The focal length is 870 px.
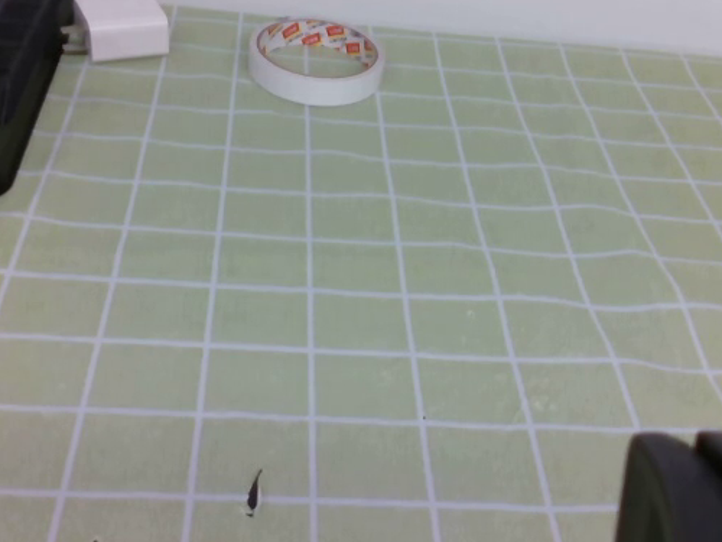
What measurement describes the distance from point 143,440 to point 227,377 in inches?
1.88

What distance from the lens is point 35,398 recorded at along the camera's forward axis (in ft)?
1.217

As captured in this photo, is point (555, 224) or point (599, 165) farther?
point (599, 165)

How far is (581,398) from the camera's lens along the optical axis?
41.5cm

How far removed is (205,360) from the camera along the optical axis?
40.0cm

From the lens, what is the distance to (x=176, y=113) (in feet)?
1.789

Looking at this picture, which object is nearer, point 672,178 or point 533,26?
point 672,178

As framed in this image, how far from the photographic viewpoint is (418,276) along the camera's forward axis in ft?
1.515

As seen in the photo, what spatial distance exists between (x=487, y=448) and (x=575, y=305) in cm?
11.3

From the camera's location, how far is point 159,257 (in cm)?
44.5

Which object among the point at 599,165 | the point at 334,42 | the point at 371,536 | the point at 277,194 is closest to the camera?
the point at 371,536

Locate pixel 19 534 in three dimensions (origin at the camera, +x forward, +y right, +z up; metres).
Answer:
(0.326, -0.127, -0.098)

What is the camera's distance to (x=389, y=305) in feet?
1.451

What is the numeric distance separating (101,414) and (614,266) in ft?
0.935

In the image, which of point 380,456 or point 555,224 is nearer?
point 380,456

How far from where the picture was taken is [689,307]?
475mm

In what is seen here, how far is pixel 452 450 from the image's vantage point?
382 millimetres

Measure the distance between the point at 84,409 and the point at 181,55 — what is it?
30.7cm

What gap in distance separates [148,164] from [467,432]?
243 millimetres

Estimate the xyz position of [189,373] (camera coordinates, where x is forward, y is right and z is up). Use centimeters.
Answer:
(39.3, -7.7, -4.6)

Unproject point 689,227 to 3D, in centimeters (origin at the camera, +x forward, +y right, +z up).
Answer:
(52.9, 19.5, 2.6)

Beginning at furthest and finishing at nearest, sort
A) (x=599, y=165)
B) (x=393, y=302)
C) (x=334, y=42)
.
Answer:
(x=334, y=42) → (x=599, y=165) → (x=393, y=302)

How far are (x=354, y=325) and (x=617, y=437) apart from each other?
0.131m
